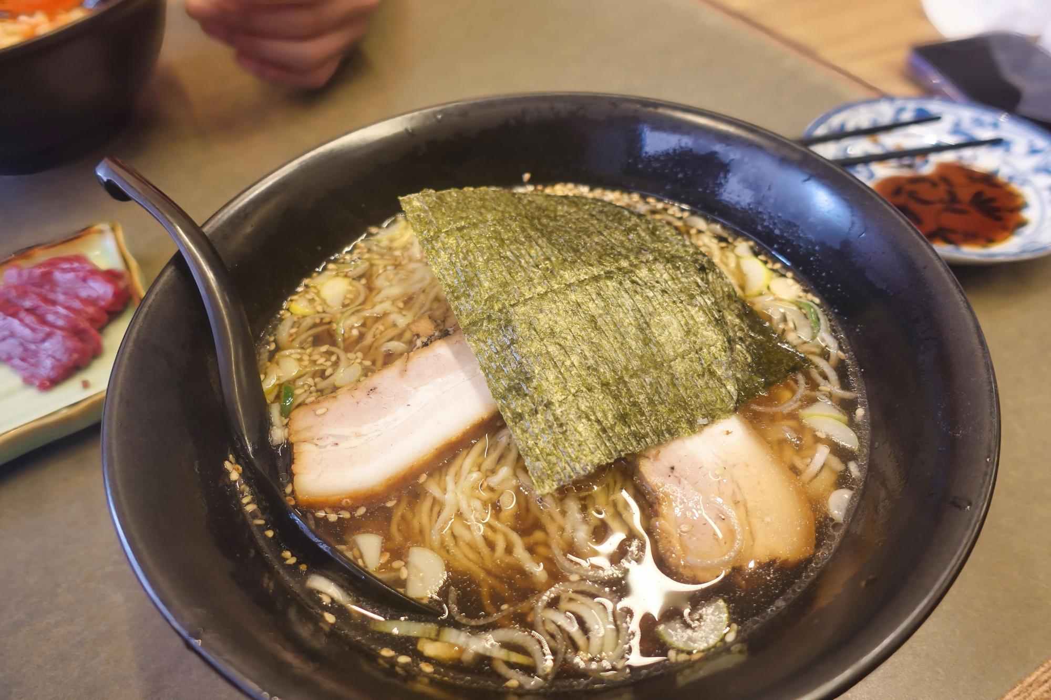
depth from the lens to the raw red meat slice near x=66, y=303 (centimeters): 22.0
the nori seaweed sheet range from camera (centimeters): 18.6
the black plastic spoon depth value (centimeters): 18.9
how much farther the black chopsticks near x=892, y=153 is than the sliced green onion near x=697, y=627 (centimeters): 7.6
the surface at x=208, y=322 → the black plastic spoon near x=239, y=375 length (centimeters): 1.6
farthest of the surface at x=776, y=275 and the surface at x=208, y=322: surface at x=776, y=275
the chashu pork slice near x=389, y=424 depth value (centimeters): 19.9
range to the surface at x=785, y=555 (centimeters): 17.4
